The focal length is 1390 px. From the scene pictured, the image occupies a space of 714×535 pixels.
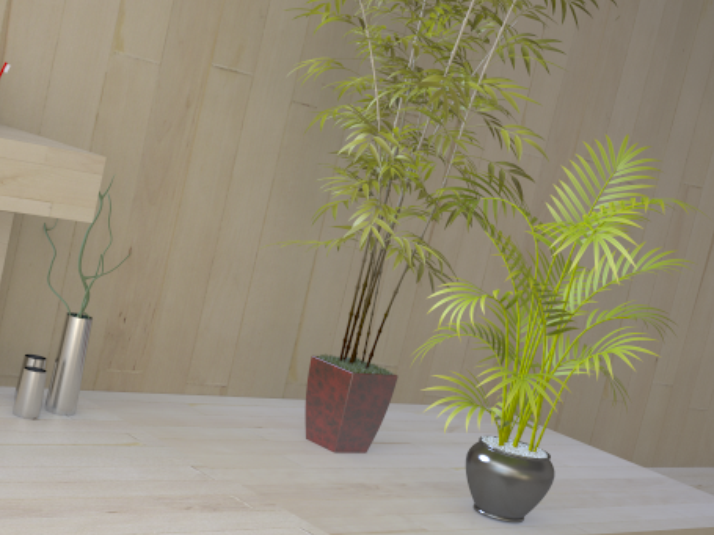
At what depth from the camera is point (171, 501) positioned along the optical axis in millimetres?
3415

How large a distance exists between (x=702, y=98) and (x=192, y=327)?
2.84m

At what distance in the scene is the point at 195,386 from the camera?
468 cm

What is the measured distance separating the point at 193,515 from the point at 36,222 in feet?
3.98

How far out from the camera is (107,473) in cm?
353

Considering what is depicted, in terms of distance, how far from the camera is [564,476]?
4.75 metres

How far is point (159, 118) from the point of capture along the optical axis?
4.34 meters

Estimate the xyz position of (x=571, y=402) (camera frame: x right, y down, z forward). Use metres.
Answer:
(0.95, 0.60, 6.14)

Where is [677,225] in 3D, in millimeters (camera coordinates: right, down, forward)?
(1464, -193, 6362)

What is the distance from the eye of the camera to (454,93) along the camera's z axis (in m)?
4.10

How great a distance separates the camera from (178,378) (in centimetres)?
462

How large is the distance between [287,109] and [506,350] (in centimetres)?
126

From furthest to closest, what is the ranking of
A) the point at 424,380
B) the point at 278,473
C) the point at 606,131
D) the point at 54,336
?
the point at 606,131 > the point at 424,380 > the point at 54,336 > the point at 278,473

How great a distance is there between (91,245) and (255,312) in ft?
2.37

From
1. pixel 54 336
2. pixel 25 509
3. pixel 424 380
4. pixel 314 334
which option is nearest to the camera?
pixel 25 509

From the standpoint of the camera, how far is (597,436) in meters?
6.32

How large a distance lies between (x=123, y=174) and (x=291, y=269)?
795 millimetres

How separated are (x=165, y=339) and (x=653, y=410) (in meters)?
2.91

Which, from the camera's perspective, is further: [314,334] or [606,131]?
[606,131]

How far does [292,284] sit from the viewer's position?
4869 mm

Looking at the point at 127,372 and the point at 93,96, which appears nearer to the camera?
the point at 93,96

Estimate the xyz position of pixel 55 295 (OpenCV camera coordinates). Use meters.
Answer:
(-0.92, 0.09, 4.23)
